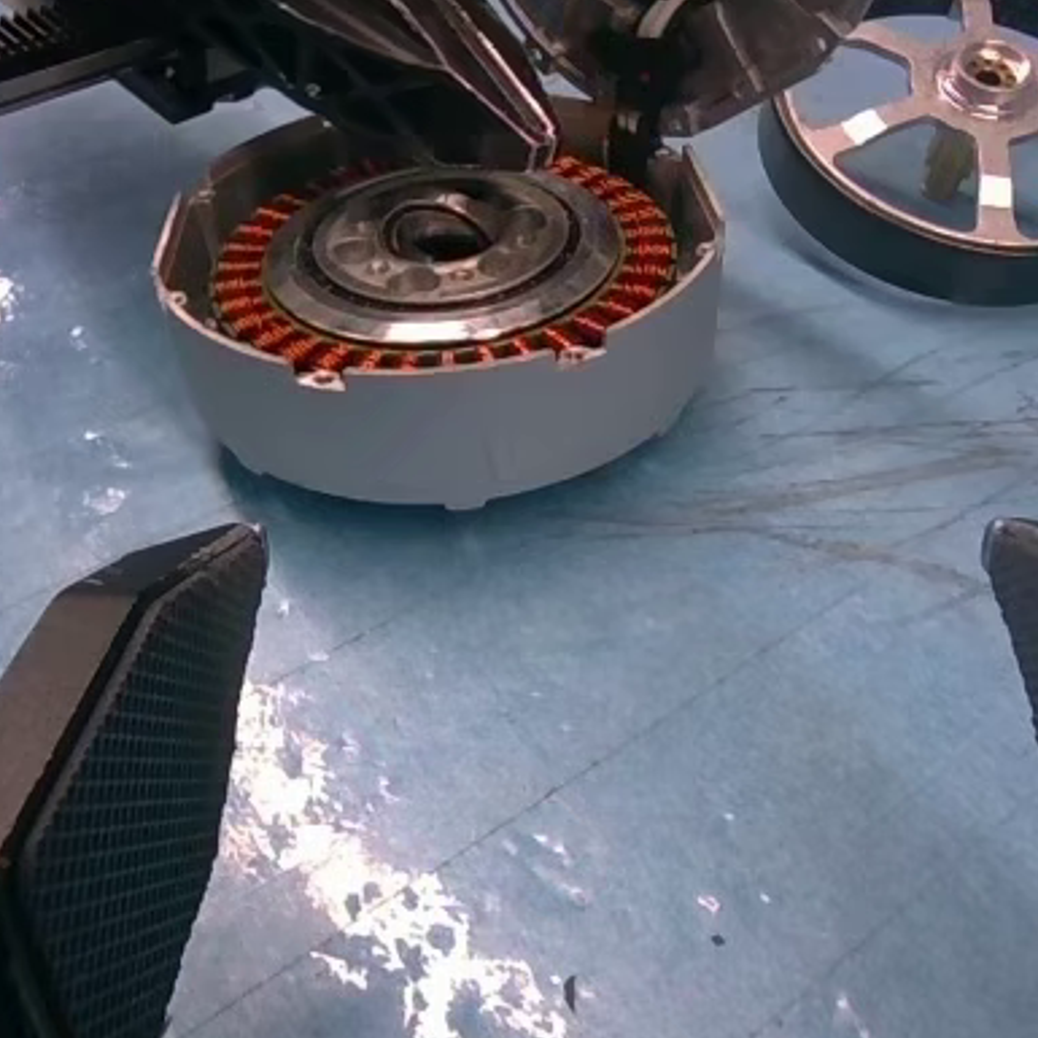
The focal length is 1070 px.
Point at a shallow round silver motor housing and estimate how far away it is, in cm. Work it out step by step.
Location: (408, 343)
Edge pixels: (172, 329), (718, 290)
Span in the image = sqrt((718 - 172)**2 + (329 - 290)**2) = 547 px
Physical span ~ 8.5 cm
Depth = focal length * physical span / span in the image = 1070 * 8.5 / 547 = 16.6 cm
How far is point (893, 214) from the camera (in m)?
0.200
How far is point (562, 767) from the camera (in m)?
0.139
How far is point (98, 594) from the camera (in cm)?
8.1
